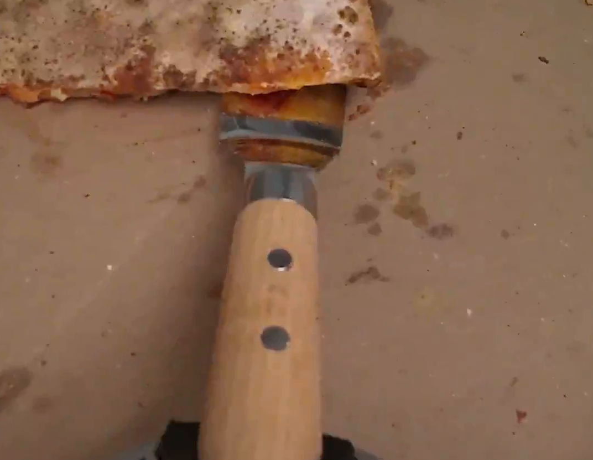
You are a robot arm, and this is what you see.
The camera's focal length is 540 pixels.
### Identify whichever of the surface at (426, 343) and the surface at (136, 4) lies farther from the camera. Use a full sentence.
Of the surface at (426, 343) and the surface at (136, 4), the more distant from the viewpoint is the surface at (136, 4).

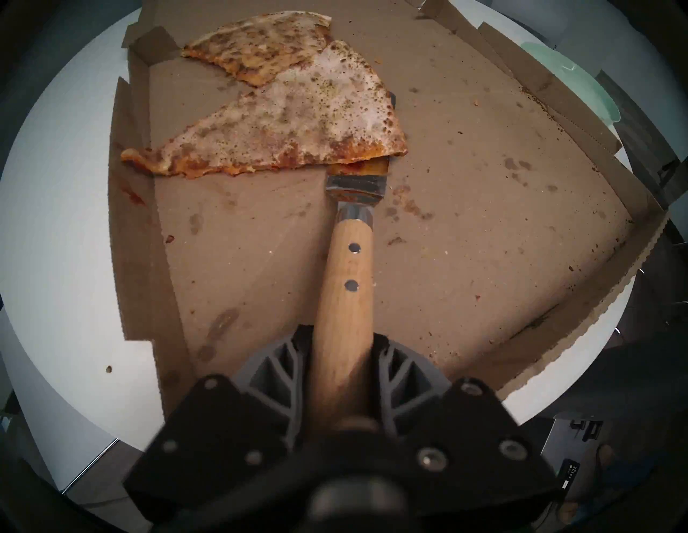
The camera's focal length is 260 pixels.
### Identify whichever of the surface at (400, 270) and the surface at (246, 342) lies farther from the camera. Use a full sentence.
Of the surface at (400, 270) and the surface at (246, 342), the more distant from the viewpoint is the surface at (400, 270).

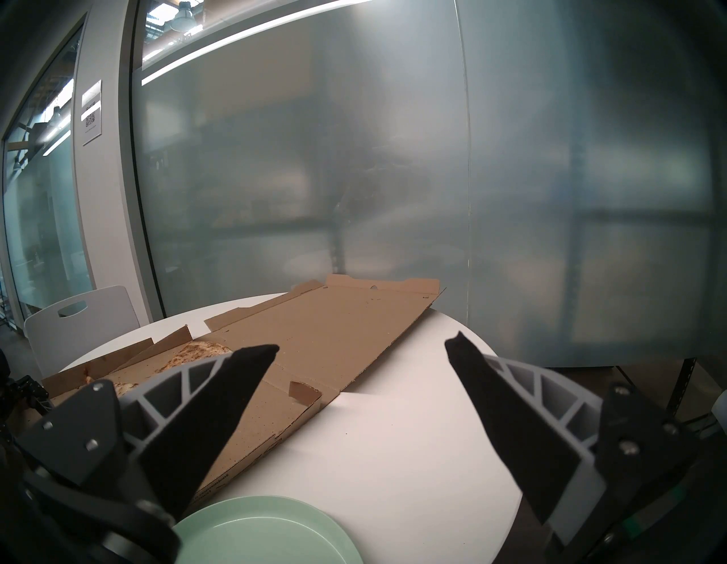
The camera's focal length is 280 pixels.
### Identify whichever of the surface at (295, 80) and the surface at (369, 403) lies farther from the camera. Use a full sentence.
Of the surface at (295, 80) and the surface at (369, 403), the more distant from the viewpoint is the surface at (295, 80).

